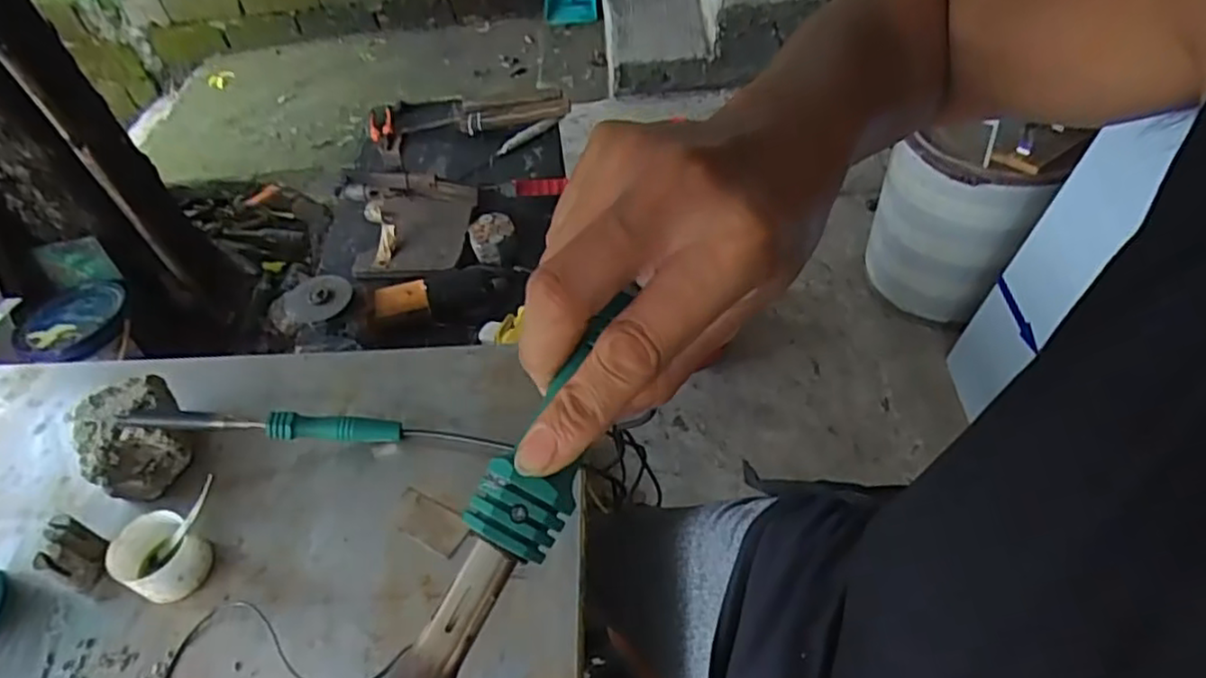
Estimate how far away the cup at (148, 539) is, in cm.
62.7
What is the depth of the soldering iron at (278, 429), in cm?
68.4
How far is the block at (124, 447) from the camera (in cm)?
70.2
